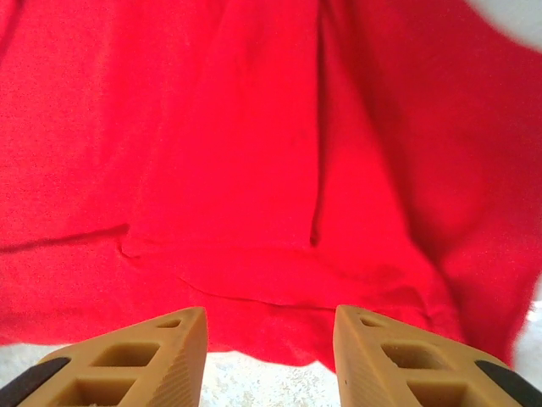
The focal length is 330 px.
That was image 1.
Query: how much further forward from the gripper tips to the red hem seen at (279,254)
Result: 8.1 cm
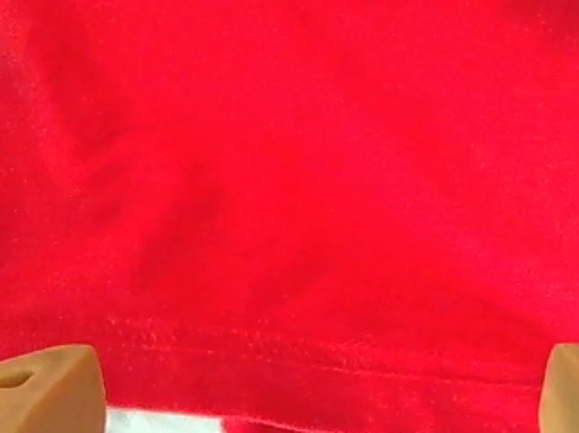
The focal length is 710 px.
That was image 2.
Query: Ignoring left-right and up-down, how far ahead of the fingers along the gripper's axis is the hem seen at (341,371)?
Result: 7.7 cm
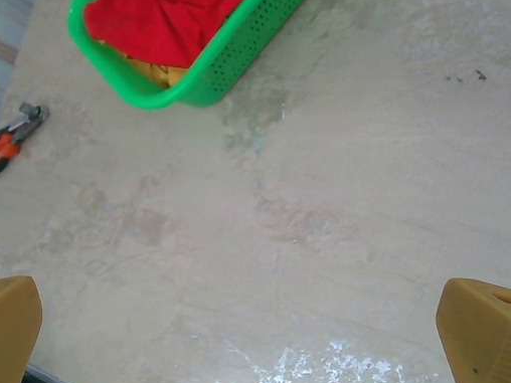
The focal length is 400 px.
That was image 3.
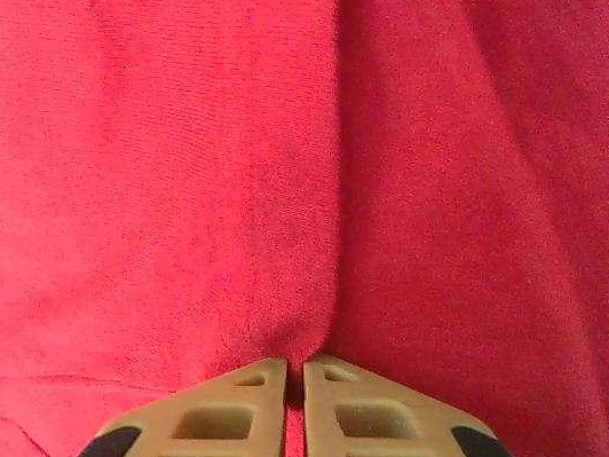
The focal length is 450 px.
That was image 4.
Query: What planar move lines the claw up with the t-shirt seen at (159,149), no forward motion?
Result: 2.6 cm left / 4.5 cm up
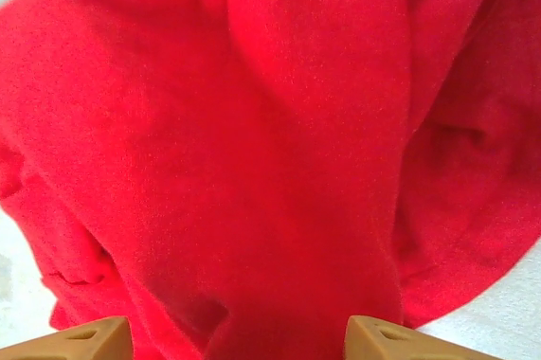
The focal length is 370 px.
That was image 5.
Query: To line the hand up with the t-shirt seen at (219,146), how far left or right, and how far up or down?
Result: 0.6 cm left / 3.6 cm up
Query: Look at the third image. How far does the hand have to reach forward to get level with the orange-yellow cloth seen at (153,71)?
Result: 36.8 cm
